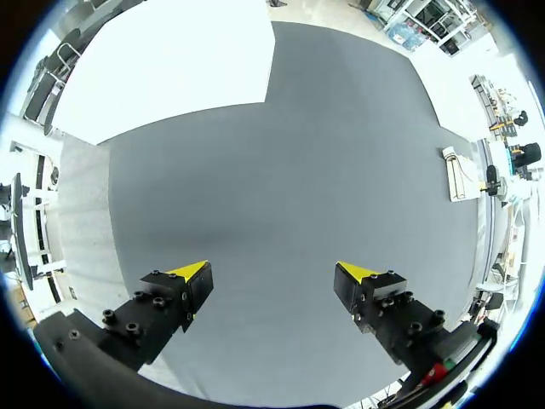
Is point [358, 241] in excess of 20in from the lens? No
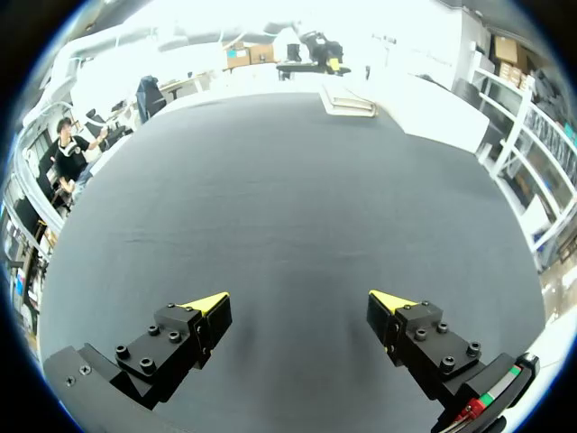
Is point [383, 357] in excess of 10in from the lens? No
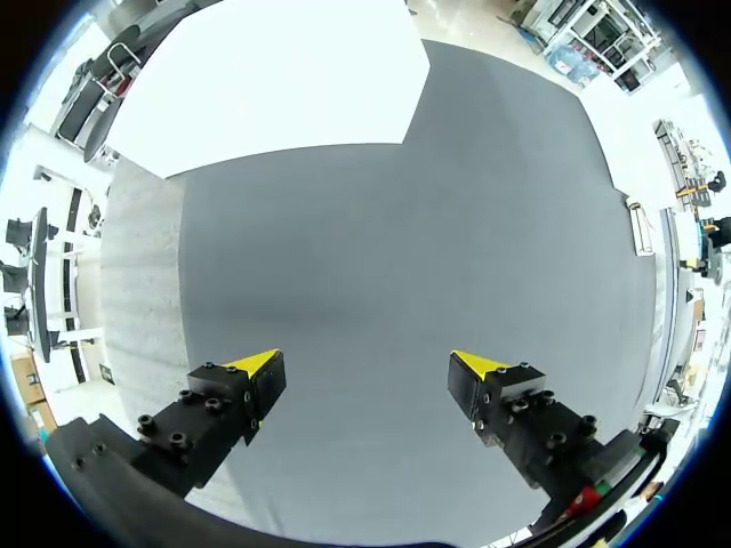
Is point [519, 315] in excess of 5.5in from the lens? Yes
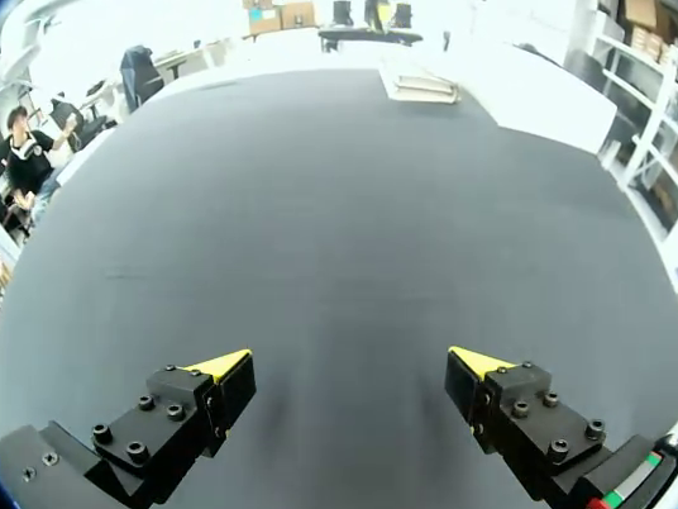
Is point [171, 77] in excess of 33in from the lens? Yes
